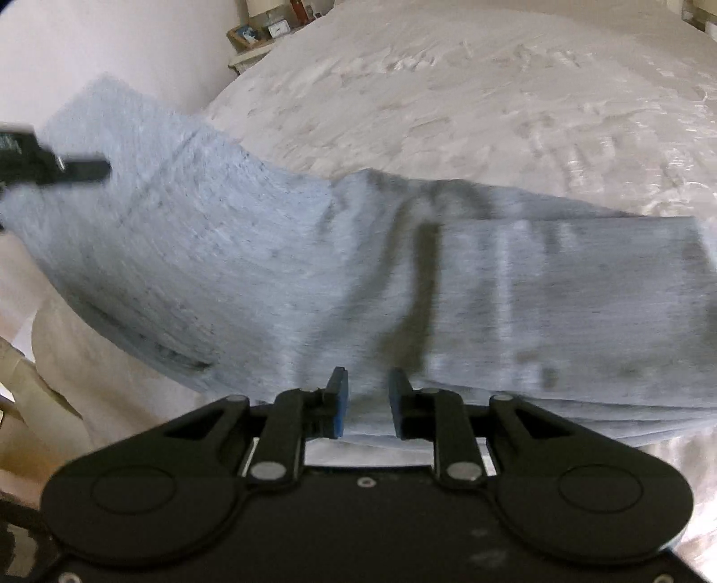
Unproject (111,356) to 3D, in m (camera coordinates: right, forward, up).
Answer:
(-0.334, 0.339, -0.074)

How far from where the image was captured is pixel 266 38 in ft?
4.474

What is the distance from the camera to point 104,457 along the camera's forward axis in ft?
0.160

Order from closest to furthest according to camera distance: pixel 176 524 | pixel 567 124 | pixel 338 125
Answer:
pixel 176 524 < pixel 567 124 < pixel 338 125

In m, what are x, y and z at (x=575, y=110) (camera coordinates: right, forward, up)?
(0.311, 0.364, 0.283)

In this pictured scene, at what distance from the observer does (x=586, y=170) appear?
0.954 feet

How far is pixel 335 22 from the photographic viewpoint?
922 millimetres

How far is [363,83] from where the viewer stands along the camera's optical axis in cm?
55.9

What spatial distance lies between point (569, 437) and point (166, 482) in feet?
0.279

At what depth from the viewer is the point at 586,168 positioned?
29.3cm

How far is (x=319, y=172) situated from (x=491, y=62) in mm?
435

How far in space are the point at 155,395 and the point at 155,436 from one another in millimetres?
303

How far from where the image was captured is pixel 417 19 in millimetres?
765

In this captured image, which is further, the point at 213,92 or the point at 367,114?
the point at 213,92

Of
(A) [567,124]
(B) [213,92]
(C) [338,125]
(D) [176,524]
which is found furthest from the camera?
(B) [213,92]

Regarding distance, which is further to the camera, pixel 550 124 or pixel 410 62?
pixel 410 62

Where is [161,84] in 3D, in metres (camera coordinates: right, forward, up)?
(-0.934, 1.070, 0.985)

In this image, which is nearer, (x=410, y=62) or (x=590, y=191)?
(x=590, y=191)

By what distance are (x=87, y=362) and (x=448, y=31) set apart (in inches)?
41.43

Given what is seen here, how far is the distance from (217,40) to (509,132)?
1.804 meters

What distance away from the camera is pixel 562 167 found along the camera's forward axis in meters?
0.304

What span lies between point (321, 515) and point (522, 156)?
404 millimetres

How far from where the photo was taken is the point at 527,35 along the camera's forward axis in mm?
555
